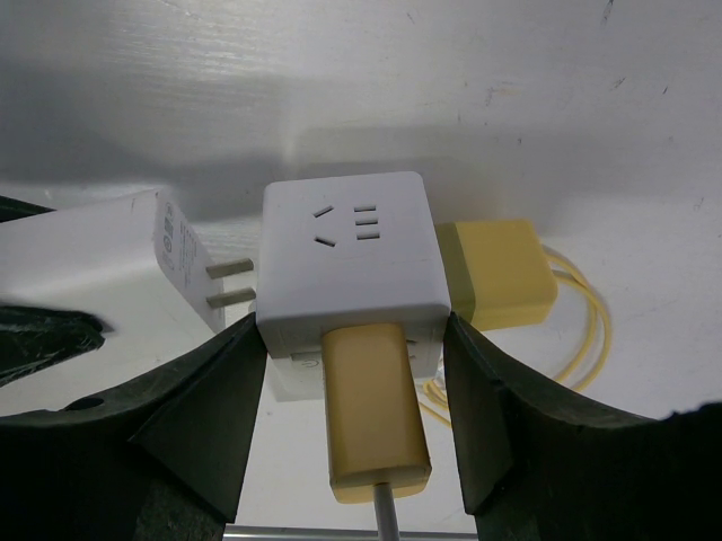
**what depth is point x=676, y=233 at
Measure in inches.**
8.4 inches.

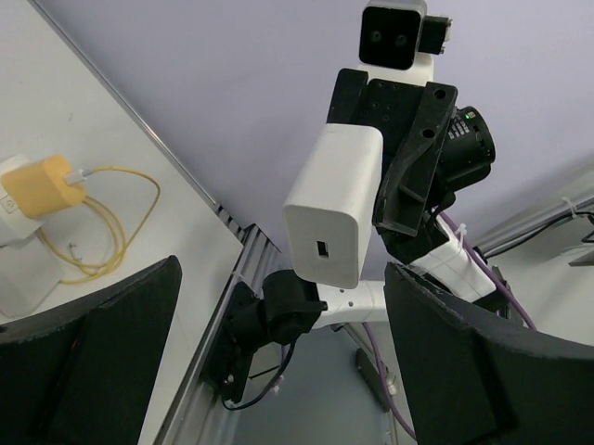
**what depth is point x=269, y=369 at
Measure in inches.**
23.0 inches.

